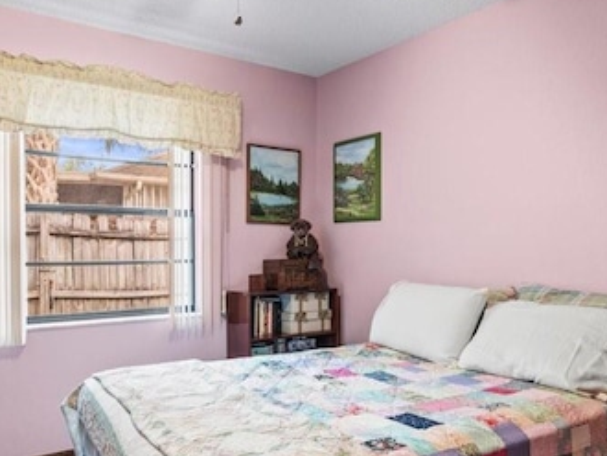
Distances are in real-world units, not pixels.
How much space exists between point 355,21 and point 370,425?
94.0 inches

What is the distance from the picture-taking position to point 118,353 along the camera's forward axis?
129 inches

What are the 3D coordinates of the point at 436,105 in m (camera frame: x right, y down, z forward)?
(0.80, -0.73, 3.32)

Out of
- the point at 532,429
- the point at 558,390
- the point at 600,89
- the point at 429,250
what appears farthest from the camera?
the point at 429,250

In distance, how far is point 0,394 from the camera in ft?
9.53

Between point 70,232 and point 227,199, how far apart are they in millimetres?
1122

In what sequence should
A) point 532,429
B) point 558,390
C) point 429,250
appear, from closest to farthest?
1. point 532,429
2. point 558,390
3. point 429,250

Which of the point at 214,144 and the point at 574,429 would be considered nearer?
the point at 574,429

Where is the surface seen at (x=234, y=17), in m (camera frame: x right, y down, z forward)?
(-0.40, -1.21, 3.17)

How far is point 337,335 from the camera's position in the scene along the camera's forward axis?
3.93 metres

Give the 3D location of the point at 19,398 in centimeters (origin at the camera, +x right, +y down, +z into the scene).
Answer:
(-160, 96, 296)

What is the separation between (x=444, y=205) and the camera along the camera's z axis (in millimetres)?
3257

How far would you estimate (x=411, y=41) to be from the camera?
11.5 feet

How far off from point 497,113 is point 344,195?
1.29 meters

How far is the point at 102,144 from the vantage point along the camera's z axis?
3397 millimetres

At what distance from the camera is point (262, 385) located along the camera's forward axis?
217cm

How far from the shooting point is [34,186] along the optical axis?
3.45 m

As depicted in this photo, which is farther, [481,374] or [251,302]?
[251,302]

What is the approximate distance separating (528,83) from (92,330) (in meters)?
2.80

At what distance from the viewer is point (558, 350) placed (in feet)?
7.28

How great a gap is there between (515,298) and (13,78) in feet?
9.56

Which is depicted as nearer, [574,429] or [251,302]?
[574,429]

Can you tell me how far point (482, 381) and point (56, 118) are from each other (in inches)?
103
